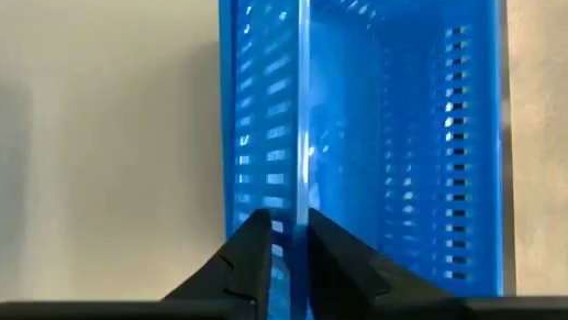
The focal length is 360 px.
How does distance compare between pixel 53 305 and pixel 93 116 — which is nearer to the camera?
pixel 53 305

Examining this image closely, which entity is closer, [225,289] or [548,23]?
[225,289]

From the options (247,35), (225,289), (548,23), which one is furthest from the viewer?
(548,23)

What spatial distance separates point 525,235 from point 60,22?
1.131 feet

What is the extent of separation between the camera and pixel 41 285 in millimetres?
165

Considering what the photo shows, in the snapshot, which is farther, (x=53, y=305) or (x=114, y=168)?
(x=114, y=168)

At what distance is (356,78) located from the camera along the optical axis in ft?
0.627

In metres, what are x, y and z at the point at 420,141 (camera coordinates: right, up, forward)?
(0.068, 0.009, 0.186)

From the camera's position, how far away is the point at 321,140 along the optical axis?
182 millimetres

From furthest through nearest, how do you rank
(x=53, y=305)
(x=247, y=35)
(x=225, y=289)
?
(x=247, y=35)
(x=225, y=289)
(x=53, y=305)

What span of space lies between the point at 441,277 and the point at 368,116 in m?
0.087

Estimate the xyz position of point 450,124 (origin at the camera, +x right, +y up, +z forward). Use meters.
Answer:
(0.078, 0.016, 0.175)

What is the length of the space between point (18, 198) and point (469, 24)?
22.4cm

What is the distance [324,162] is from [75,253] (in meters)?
0.133

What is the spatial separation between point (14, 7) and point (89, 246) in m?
0.119

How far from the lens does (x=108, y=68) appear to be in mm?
176

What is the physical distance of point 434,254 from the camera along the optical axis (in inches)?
6.92

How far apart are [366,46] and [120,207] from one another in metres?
0.152

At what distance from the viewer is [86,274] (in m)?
0.173

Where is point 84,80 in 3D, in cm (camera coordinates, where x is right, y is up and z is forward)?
(-9.9, 3.9, 17.2)

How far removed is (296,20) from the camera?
0.319 feet

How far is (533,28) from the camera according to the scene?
29.6 centimetres

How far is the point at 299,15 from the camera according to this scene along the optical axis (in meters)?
0.096
